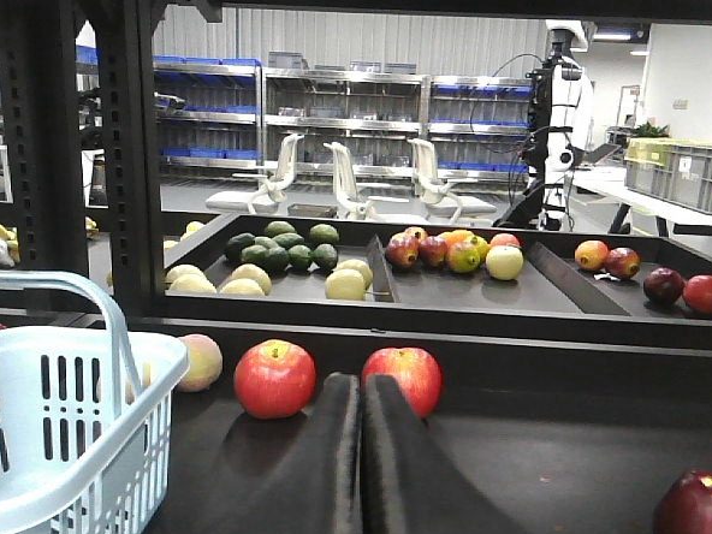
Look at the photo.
Input: lateral delta fingertips to the handle at pixel 6,277
Give it in centimeters.
Output: 23 cm left
Input: How far in front of the tool tip does the handle at pixel 6,277 sit along the tool axis, ignoring sideways offset in centimeters?
Output: ~27 cm
